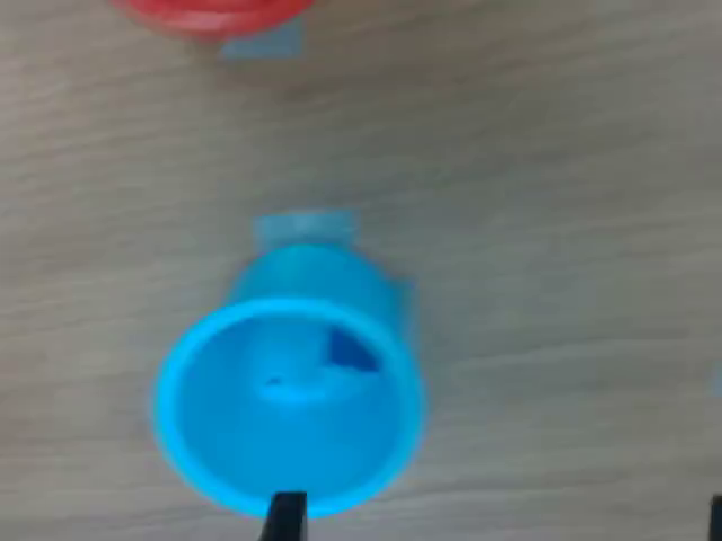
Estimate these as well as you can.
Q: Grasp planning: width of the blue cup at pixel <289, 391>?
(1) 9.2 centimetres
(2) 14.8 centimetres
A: 1
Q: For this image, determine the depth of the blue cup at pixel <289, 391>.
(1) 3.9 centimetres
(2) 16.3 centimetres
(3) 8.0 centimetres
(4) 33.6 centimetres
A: 4
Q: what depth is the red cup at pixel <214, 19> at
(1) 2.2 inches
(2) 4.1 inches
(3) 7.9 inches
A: 3
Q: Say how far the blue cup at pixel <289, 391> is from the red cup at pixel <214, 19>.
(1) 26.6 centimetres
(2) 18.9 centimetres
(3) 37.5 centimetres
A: 2
